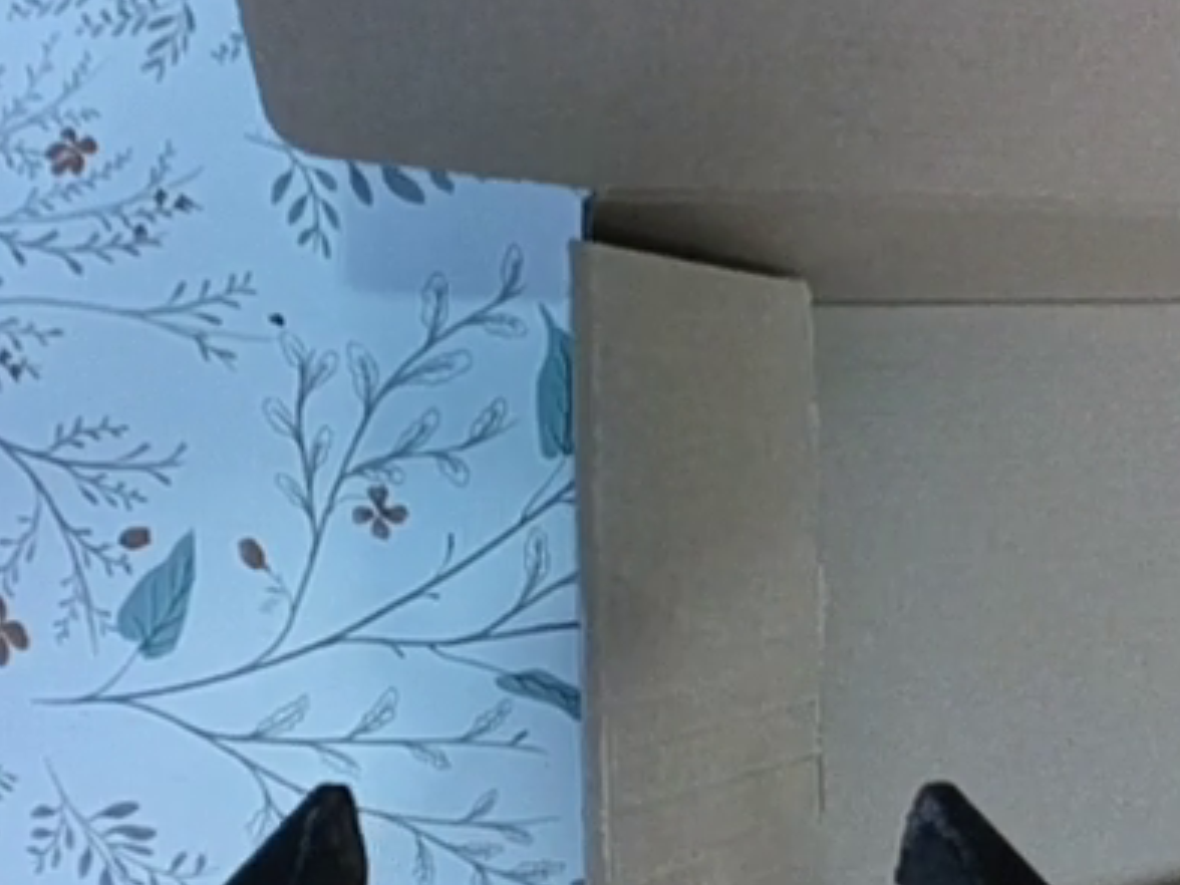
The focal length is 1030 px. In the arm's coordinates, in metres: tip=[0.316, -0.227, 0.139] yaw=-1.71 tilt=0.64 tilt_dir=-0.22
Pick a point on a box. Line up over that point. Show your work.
Box: at (1052, 28)
Where the gripper would land: (608, 712)
Gap right in the image ≈ 0.069 m
Gap up in the image ≈ 0.108 m
Image right, in the arm's axes = (cos(yaw), sin(yaw)) = (cos(-1.71), sin(-1.71)) = (-0.139, -0.990)
Image up, in the arm's axes = (-sin(yaw), cos(yaw)) = (0.990, -0.139)
Move = gap right × image right + gap up × image up = 0.069 × (-0.139, -0.990) + 0.108 × (0.990, -0.139) = (0.097, -0.083) m
New position = tip + move = (0.316, -0.227) + (0.097, -0.083) = (0.413, -0.310) m
Length of the move = √(0.097² + (-0.083)²) = 0.128 m
Already lined up (within 0.02 m)? 0.128 ≥ 0.02, so no
